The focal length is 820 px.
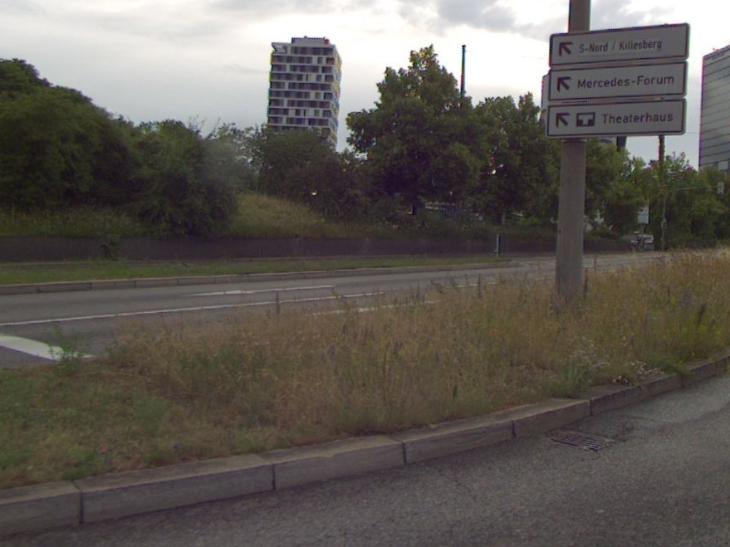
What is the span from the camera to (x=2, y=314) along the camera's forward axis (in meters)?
12.1

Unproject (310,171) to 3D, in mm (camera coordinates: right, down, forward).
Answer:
(-2816, -5062, 41697)

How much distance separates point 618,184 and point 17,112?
53.1 m

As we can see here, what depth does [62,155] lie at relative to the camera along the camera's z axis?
28958 millimetres

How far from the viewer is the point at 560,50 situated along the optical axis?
478 inches

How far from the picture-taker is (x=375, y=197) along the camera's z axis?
44936 mm

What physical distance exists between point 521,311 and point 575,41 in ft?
14.1

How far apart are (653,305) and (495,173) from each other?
45012 millimetres

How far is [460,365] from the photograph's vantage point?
774 centimetres

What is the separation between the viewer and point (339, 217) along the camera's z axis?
41.3 m

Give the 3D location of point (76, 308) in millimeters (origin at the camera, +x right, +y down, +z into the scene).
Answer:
(-4608, 527, 13069)

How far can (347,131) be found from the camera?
48002 mm

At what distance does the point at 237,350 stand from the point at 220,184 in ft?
82.4

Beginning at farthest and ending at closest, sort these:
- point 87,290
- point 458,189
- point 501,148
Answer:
1. point 501,148
2. point 458,189
3. point 87,290

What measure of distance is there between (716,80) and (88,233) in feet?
73.4

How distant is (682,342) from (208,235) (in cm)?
2537

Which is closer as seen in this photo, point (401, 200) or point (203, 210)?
point (203, 210)

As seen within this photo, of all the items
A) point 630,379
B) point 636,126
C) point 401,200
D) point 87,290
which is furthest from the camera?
point 401,200

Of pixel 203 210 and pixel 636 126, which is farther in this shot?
pixel 203 210

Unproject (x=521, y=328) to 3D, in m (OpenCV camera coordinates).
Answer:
(1.94, 0.64, 10.26)

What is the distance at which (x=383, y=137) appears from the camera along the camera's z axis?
45.0m

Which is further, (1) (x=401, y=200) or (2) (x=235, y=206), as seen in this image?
(1) (x=401, y=200)

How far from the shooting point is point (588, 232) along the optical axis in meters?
65.5
